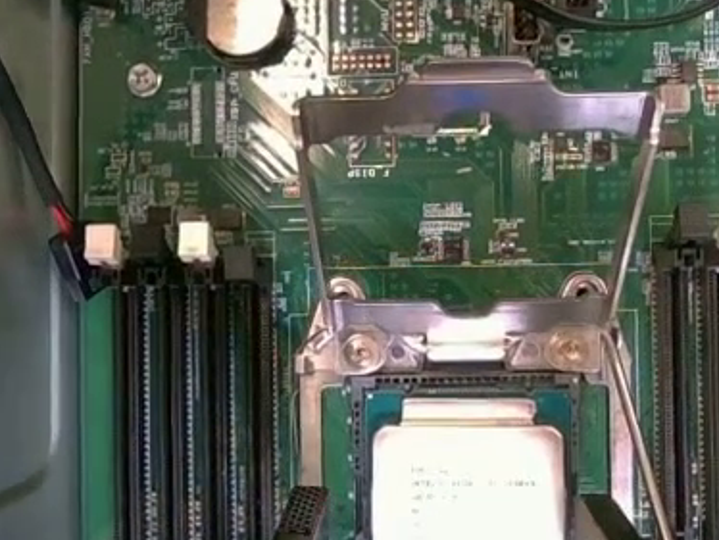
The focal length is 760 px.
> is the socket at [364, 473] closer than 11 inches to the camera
yes
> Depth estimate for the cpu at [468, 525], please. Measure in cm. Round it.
16 centimetres
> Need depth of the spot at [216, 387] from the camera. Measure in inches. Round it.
7 inches
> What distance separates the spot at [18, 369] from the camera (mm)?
160 millimetres
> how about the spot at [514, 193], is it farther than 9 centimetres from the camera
yes
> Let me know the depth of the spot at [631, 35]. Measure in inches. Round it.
7 inches
